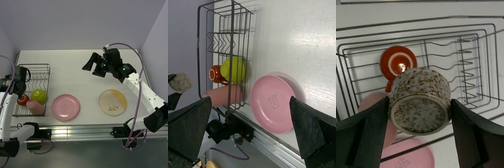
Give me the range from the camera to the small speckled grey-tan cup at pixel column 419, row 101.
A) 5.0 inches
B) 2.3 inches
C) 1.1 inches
A
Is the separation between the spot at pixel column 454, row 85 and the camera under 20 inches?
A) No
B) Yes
B
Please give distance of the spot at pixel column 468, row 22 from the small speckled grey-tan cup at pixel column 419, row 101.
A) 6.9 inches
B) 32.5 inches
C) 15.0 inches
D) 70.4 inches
C
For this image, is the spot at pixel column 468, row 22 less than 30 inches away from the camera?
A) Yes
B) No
A
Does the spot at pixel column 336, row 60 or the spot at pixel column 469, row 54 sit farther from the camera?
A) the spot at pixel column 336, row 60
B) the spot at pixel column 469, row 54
B
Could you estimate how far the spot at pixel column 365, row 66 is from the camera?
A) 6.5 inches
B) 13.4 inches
B
